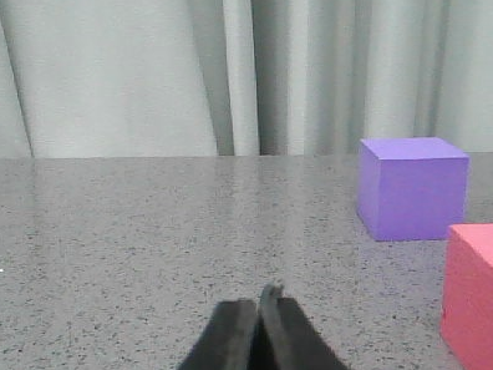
Relative to the camera, the purple cube located at (413, 185) sits at a depth of 414 mm.
The range from the camera to the spot at pixel (146, 269) is 390 mm.
The depth of the spot at pixel (215, 273) is 382 mm.
The purple cube located at (413, 185) and the spot at pixel (146, 269) are 187 mm apart.
Checking the spot at pixel (165, 98) against the spot at pixel (248, 252), the farther from the camera turns out to be the spot at pixel (165, 98).
